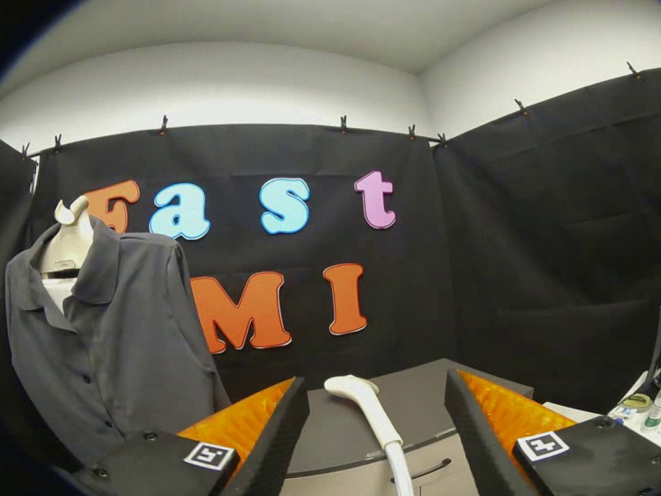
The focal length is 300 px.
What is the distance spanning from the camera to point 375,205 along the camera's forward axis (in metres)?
1.382

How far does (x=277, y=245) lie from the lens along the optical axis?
1.175 metres

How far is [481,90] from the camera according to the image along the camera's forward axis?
4.716 feet

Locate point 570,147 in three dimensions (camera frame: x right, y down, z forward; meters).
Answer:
(0.999, -0.523, 0.881)

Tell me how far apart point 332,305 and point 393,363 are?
439 mm

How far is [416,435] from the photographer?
0.375 metres

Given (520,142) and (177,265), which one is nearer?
(177,265)

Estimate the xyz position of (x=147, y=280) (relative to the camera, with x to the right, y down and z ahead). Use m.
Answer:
(-0.303, 0.055, 0.414)

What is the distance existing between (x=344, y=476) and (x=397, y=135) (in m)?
1.726

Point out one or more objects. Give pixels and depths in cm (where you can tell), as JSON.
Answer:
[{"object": "pale dummy", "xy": [68, 239]}, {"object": "grey cabinet", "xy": [365, 482]}, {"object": "bottle", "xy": [658, 406]}, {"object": "shirt", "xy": [117, 346]}, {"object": "garment steamer", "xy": [380, 428], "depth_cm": 39.0}]

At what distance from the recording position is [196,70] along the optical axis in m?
1.352

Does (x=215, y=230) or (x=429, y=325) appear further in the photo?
(x=429, y=325)

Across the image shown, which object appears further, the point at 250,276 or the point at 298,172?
the point at 298,172

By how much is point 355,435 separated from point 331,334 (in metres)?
0.779

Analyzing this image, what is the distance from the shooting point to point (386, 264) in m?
1.340

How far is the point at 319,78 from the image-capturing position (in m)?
1.642

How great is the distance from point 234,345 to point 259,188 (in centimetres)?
72.6

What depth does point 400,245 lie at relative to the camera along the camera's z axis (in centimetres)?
138.8
